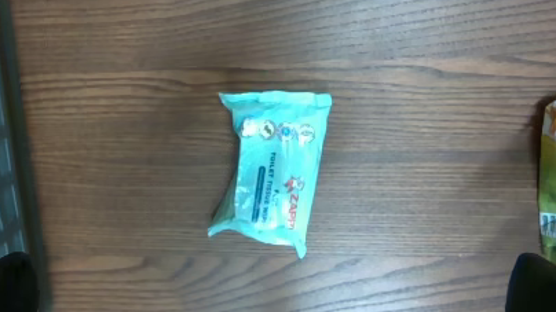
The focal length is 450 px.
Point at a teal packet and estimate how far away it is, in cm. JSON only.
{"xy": [280, 118], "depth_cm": 34.3}
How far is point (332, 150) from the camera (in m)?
0.36
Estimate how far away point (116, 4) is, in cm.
35.1
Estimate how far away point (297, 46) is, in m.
0.34
